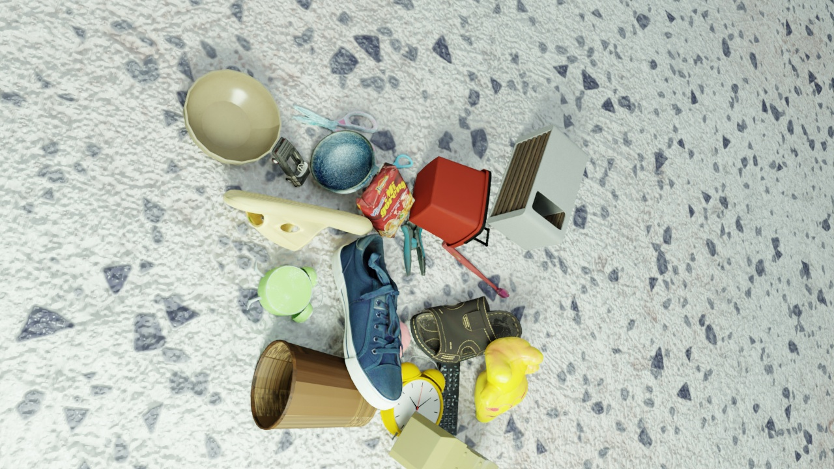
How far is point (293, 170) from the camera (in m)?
0.981
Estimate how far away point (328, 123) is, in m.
1.082
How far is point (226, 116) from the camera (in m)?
0.932
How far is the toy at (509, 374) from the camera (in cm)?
112.5
